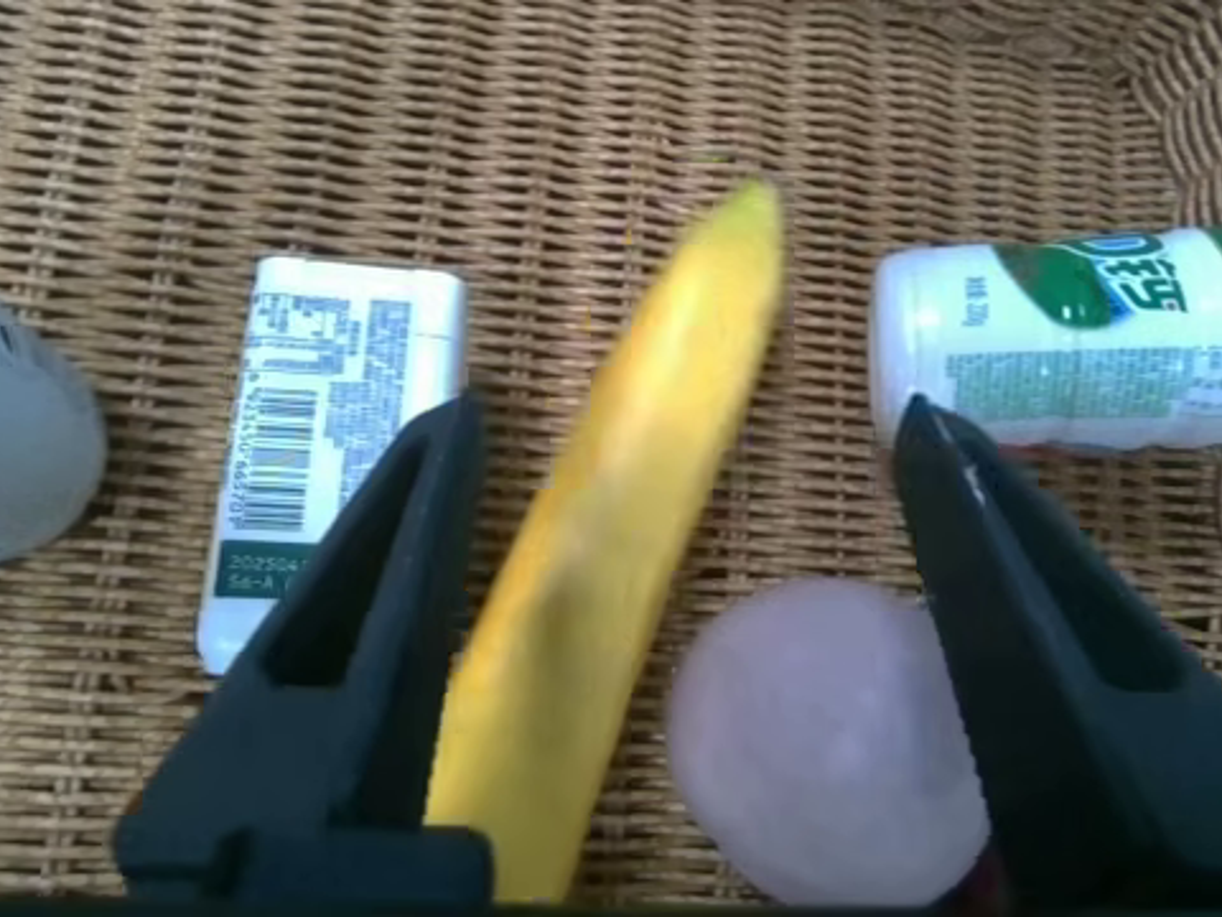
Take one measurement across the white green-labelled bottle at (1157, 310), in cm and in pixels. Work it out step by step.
True size: about 4.7 cm
Opposite edges: (1155, 236), (1161, 445)
Apparent size = sqrt((1161 - 1155)^2 + (445 - 236)^2) = 209 px
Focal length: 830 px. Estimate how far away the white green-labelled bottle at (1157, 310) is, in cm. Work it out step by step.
Distance = focal length * true size / apparent size = 830 * 4.7 / 209 = 18.7 cm
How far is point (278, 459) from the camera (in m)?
0.15
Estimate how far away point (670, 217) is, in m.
0.23
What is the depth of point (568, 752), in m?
0.16
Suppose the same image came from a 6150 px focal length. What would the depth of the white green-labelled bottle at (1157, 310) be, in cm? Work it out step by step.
Distance = focal length * true size / apparent size = 6150 * 4.7 / 209 = 138.3 cm
